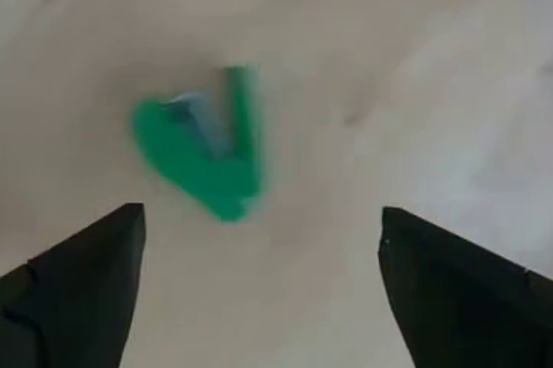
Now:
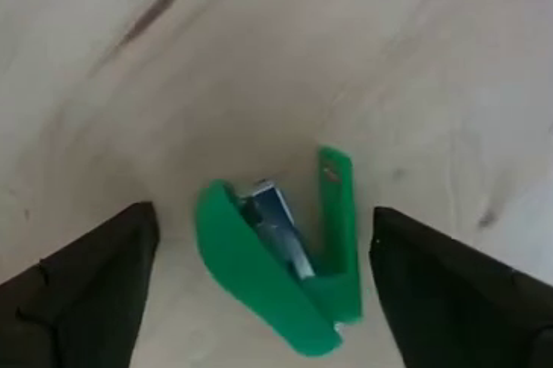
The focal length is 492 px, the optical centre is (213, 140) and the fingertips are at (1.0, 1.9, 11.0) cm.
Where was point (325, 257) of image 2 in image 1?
[233, 144]
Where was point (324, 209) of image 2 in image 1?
[228, 108]
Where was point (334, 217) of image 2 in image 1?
[239, 117]
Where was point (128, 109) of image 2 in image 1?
[67, 40]
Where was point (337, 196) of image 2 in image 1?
[239, 100]
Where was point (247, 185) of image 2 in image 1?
[170, 93]
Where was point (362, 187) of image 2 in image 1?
[255, 93]
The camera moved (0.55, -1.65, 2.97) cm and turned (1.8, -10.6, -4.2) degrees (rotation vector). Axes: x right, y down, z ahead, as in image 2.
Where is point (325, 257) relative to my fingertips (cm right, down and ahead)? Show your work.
Match in image 1: (233, 144)
Lens distortion: small
With the camera's turn undone = (233, 144) rotated by (-1.8, 10.6, 4.2) degrees = (325, 165)
Parallax in y = 165 − 257 = -92 px
Pixels from centre = 165 − 140 = 25 px
Depth = (focal length × move down − pixels from centre × move ahead) ÷ parallax = (492 × (-1.65) − 25 × 2.97) ÷ (-92) = (-811.8 − 74.25) ÷ (-92) = -886.05 ÷ (-92) = 9.6 cm
Right of the camera = (x − centre x) × depth ÷ focal length = (325 − 213) × 9.6 ÷ 492 = 2.2 cm
Down from the camera = (y − centre y) × depth ÷ focal length = (257 − 140) × 9.6 ÷ 492 = 2.3 cm
Offset = (right, down, depth) − fingertips = (2.2, 2.3, 9.6) − (1.0, 1.9, 11.0) = (1.2, 0.4, -1.4) cm
Between the fingers? yes
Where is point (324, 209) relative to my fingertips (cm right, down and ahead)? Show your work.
Match in image 1: (228, 108)
Lens distortion: small
With the camera's turn undone = (228, 108) rotated by (-1.8, 10.6, 4.2) degrees = (322, 128)
Parallax in y = 128 − 209 = -81 px
Pixels from centre = 128 − 140 = -12 px
Depth = (focal length × move down − pixels from centre × move ahead) ÷ parallax = (492 × (-1.65) − (-12) × 2.97) ÷ (-81) = (-811.8 − (-35.64)) ÷ (-81) = -776.16 ÷ (-81) = 9.6 cm
Right of the camera = (x − centre x) × depth ÷ focal length = (324 − 213) × 9.6 ÷ 492 = 2.2 cm
Down from the camera = (y − centre y) × depth ÷ focal length = (209 − 140) × 9.6 ÷ 492 = 1.3 cm
Offset = (right, down, depth) − fingertips = (2.2, 1.3, 9.6) − (1.0, 1.9, 11.0) = (1.2, -0.6, -1.4) cm
Between the fingers? yes
